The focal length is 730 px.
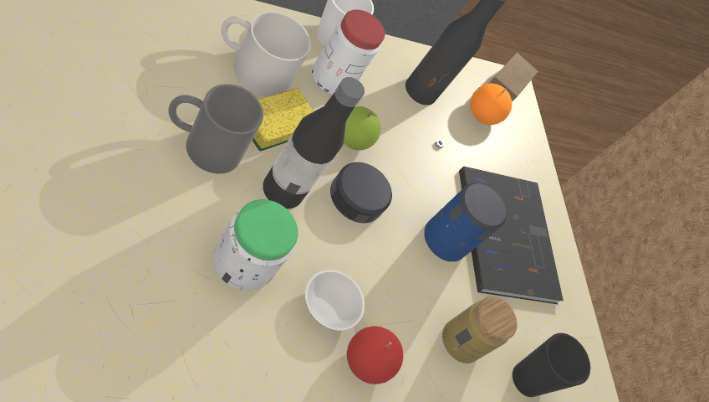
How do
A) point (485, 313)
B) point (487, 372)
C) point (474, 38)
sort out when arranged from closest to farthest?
point (485, 313)
point (487, 372)
point (474, 38)

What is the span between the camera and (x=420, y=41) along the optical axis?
1750 mm

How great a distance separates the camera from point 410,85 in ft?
3.94

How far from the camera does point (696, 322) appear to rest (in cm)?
138.4

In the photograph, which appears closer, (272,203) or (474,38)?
(272,203)

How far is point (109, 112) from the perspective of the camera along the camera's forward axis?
3.103 feet

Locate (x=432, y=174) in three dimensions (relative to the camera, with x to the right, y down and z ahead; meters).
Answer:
(0.123, -0.041, 1.139)

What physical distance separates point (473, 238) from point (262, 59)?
385 millimetres

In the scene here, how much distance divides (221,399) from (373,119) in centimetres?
45.4

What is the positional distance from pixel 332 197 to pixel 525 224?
33.1 centimetres

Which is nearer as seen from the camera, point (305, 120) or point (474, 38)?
point (305, 120)

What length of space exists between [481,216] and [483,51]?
170.7 centimetres

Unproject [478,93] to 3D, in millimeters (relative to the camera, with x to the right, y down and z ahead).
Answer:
(208, -180, 1215)

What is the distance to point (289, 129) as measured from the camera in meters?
1.02

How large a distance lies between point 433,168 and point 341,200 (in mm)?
207

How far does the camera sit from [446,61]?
1.13m

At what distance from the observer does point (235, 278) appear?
0.87 meters

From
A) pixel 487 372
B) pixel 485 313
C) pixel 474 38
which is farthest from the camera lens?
pixel 474 38

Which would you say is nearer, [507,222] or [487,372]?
[487,372]

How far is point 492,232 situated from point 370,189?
7.00 inches

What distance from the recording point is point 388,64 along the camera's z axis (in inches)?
48.16

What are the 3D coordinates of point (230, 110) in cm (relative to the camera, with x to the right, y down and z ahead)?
(-16.6, -12.0, 97.3)

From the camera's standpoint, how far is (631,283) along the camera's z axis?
1545 millimetres
